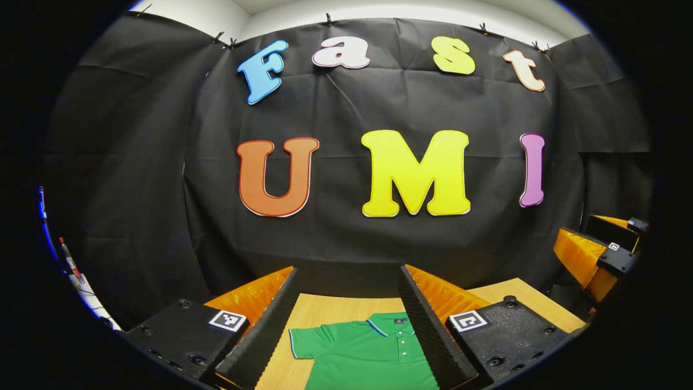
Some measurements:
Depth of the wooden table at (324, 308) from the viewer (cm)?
55 cm
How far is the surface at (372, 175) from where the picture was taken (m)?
0.59 m
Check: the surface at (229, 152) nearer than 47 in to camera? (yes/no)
yes
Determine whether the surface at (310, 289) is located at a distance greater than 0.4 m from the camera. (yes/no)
yes
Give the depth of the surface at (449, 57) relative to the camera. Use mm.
573 mm
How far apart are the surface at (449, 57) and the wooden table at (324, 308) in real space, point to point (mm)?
1136 mm
